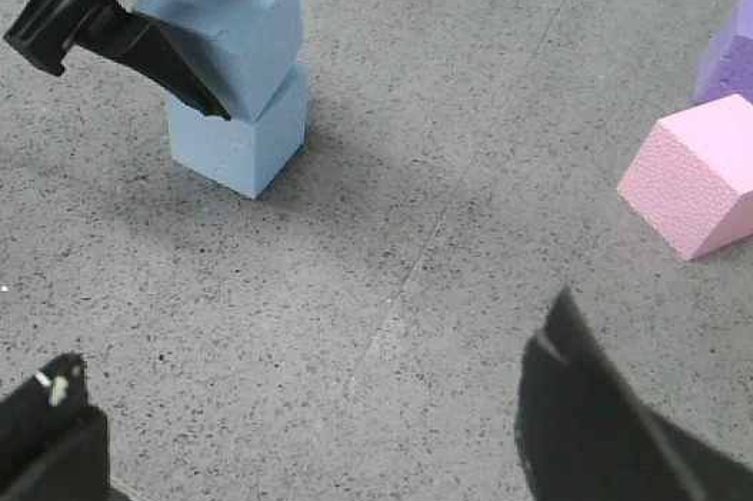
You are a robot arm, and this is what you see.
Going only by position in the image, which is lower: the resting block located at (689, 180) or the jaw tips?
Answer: the jaw tips
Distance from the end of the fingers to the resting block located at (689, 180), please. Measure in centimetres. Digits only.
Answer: 34.8
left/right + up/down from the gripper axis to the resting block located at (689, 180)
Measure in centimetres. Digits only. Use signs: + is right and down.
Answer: 21.1, 5.1
